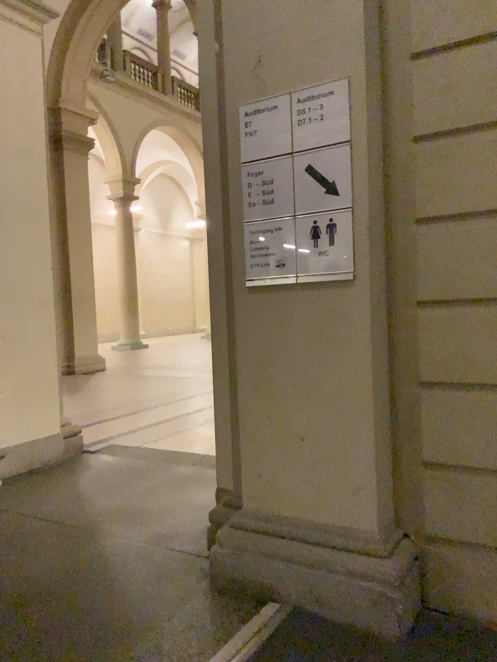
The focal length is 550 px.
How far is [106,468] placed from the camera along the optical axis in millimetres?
3699

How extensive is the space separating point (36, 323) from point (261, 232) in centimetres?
233

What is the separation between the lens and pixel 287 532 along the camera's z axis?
2.01 m

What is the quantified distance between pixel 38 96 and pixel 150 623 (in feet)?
11.4

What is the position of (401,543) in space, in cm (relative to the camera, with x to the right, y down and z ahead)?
(54, 77, 192)

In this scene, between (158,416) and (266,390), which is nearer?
(266,390)

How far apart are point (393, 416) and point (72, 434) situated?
2691 mm

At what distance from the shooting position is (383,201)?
1.96 metres

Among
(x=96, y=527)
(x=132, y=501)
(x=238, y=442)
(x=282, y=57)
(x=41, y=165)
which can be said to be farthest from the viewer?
(x=41, y=165)

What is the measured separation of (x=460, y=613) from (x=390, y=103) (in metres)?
1.79

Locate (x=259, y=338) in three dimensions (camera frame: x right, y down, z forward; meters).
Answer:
(0.04, 0.06, 2.08)

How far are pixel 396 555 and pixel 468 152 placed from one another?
1364 mm

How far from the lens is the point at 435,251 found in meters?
1.89

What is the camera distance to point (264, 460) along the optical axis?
6.86 ft

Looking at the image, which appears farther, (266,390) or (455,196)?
(266,390)

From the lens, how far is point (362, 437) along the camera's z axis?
1.89 m

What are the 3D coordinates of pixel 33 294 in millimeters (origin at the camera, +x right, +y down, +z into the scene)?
(-1470, -199, 3781)

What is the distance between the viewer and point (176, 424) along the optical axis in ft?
15.8

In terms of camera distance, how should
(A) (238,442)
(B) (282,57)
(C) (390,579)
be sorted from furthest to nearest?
1. (A) (238,442)
2. (B) (282,57)
3. (C) (390,579)

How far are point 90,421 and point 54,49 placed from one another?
298 centimetres

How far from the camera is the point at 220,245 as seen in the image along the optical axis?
248cm

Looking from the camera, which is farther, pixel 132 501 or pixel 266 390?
pixel 132 501

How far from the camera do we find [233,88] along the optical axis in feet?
7.15
